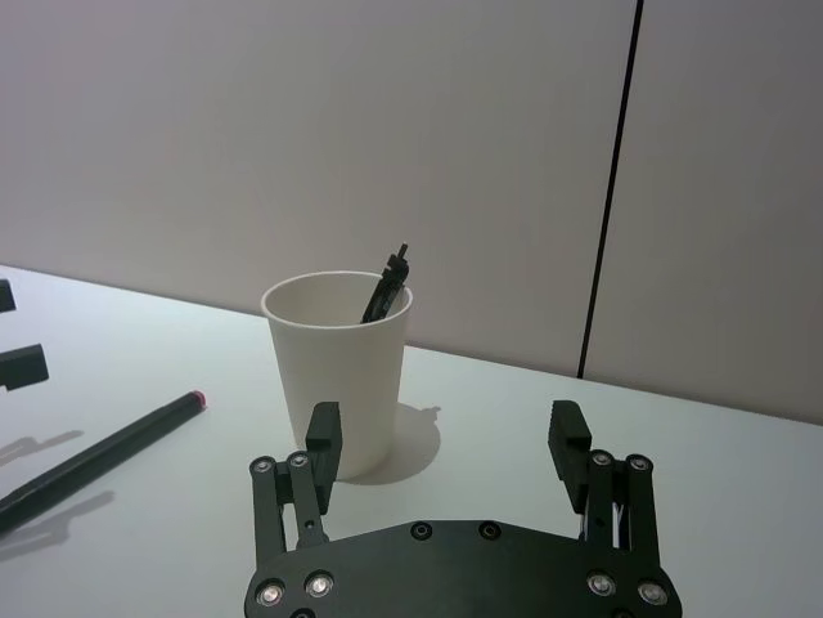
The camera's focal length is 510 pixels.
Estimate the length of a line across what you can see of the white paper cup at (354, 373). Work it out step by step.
True size: about 12.8 cm
Edge pixels: (329, 271), (377, 462)
Size in the image = sqrt((377 - 329)^2 + (462 - 271)^2) = 197 px
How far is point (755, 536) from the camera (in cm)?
28.7
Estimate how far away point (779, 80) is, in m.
0.315
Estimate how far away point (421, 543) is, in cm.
11.6
